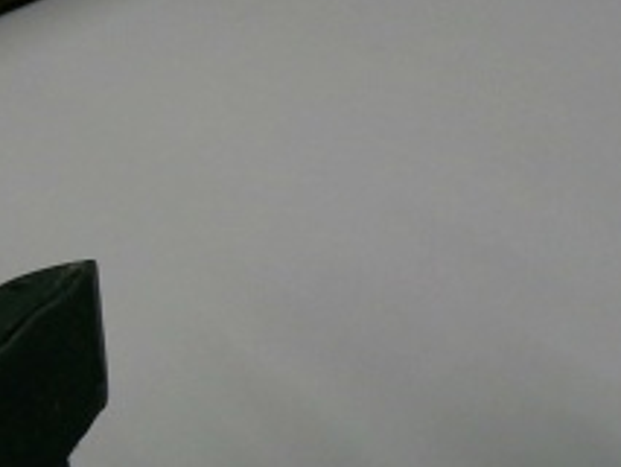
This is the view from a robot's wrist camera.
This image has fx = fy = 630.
quick check: the surface at (520, 272) or the surface at (77, 287) closer to cam?
(1) the surface at (77, 287) (2) the surface at (520, 272)
1
I'm checking: the white tabletop seen at (432, 176) further than 20 inches from the camera?
(1) No (2) Yes
1
i need the depth for the surface at (590, 144)
(1) 10.0 inches (2) 4.6 inches
1
dist the white tabletop seen at (432, 176) to the surface at (316, 392)?
(1) 4.1 inches (2) 7.8 inches
1
how far away is the surface at (77, 115) from the camera in this shot
(1) 6.6 inches (2) 12.6 inches
2
Estimate how far from the lens the surface at (316, 392) is.
(1) 7.6 inches (2) 12.7 inches (3) 21.2 inches
1
Along the viewing direction, how far away is the surface at (549, 375)?
(1) 14.7 inches (2) 29.7 inches (3) 7.3 inches (4) 59.9 inches
3
